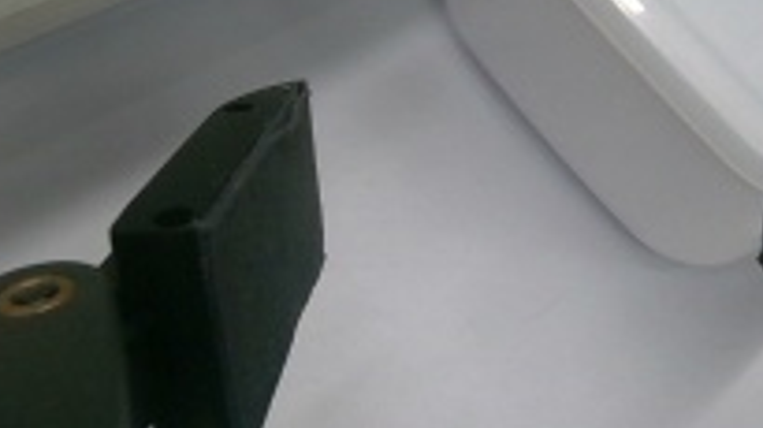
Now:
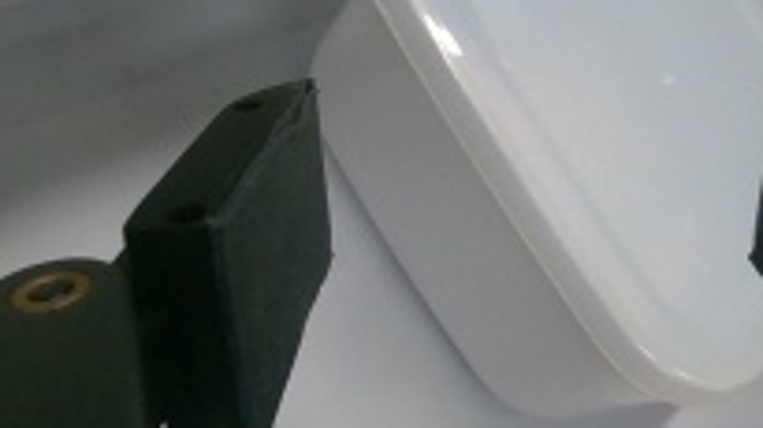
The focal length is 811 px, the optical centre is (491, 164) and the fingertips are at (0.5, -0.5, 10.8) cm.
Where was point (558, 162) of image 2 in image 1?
[673, 13]
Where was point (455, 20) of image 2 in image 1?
out of view
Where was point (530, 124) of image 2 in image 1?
out of view
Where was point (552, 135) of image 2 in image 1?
out of view
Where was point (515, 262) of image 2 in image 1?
[647, 113]
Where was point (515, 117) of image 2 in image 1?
out of view
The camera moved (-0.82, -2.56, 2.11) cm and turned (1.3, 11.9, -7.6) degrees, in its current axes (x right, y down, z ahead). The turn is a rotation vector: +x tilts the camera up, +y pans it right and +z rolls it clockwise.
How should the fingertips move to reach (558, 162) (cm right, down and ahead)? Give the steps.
In image 1: (673, 13)
Lens distortion: small
Corrected for the turn = (673, 13) rotated by (-1.3, -11.9, 7.6) degrees = (518, 49)
Parallax in y = 49 − 162 = -113 px
Pixels from centre = 49 − 164 = -115 px
Depth = (focal length × move down − pixels from centre × move ahead) / parallax = (811 × (-2.56) − (-115) × 2.11) / (-113) = (-2076.16 − (-242.65)) / (-113) = -1833.51 / (-113) = 16.2 cm
Right of the camera = (x − centre x) × depth / focal length = (558 − 491) × 16.2 / 811 = 1.3 cm
Down from the camera = (y − centre y) × depth / focal length = (162 − 164) × 16.2 / 811 = 0.0 cm
Offset = (right, down, depth) − fingertips = (1.3, 0.0, 16.2) − (0.5, -0.5, 10.8) = (0.8, 0.5, 5.4) cm
Between the fingers? no
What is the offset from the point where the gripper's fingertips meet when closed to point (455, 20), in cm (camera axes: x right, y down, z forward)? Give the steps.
In image 1: out of view, so can't triangulate
Depth ≈ 15.7 cm
Right of the camera = (x − centre x) × depth / focal length = (455 − 491) × 15.7 / 811 = -0.7 cm
Down from the camera = (y − centre y) × depth / focal length = (20 − 164) × 15.7 / 811 = -2.8 cm
Offset = (right, down, depth) − fingertips = (-0.7, -2.8, 15.7) − (0.5, -0.5, 10.8) = (-1.2, -2.3, 4.9) cm
Between the fingers? no
